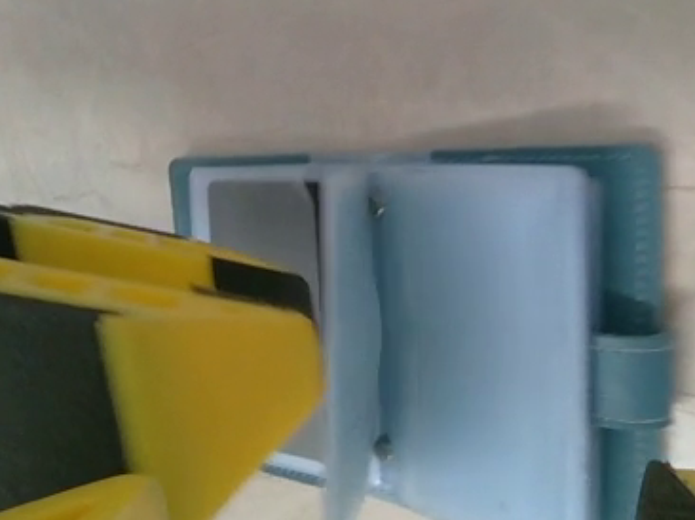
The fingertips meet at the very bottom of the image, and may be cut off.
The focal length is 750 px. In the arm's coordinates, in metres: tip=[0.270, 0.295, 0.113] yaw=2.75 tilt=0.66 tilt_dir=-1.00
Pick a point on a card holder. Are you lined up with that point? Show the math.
Card holder: at (488, 283)
Where the gripper would land if lowered vertically: (613, 352)
Gap right in the picture: about -0.031 m
Gap up in the picture: about 0.013 m
Picture right, in the arm's axes = (cos(yaw), sin(yaw)) = (cos(2.75), sin(2.75)) = (-0.924, 0.382)
Picture up, in the arm's axes = (-sin(yaw), cos(yaw)) = (-0.382, -0.924)
Move = gap right * picture right + gap up * picture up = -0.031 * (-0.924, 0.382) + 0.013 * (-0.382, -0.924) = (0.024, -0.024) m
Target = tip + move = (0.270, 0.295) + (0.024, -0.024) = (0.294, 0.271) m
Distance to move = sqrt(0.024^2 + (-0.024)^2) = 0.034 m
Lined up (within 0.02 m)? 0.034 >= 0.02, so no
